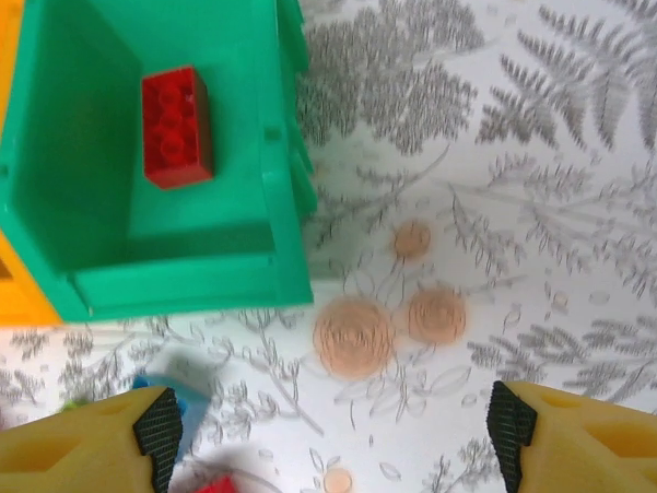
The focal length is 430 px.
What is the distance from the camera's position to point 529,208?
20.9cm

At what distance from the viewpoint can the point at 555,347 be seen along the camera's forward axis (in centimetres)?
19.1

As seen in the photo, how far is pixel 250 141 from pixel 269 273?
0.097m

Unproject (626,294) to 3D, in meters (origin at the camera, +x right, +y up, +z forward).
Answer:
(0.135, -0.022, 0.191)

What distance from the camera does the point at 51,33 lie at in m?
0.196

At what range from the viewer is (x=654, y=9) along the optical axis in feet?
0.735

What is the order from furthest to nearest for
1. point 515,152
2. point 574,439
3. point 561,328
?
point 515,152 → point 561,328 → point 574,439

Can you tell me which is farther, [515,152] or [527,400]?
[515,152]

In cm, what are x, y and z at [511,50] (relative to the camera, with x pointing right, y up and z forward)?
(10.1, 10.8, 23.3)

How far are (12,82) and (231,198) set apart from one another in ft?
0.358

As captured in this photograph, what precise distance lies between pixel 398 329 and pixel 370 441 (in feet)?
0.171

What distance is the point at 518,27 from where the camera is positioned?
9.28 inches

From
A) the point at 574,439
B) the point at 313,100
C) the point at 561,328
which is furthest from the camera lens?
the point at 313,100

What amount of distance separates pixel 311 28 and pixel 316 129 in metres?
0.071

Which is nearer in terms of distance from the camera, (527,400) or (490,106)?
(527,400)

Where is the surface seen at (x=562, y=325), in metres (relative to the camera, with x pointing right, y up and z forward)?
(0.106, -0.036, 0.193)

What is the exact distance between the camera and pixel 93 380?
22.6 cm

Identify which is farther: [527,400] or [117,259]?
[117,259]

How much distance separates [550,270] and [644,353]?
51 mm

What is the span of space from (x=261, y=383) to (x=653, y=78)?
0.824 feet

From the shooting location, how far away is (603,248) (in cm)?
19.8

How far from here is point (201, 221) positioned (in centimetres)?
23.5

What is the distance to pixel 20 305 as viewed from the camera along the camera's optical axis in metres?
0.203
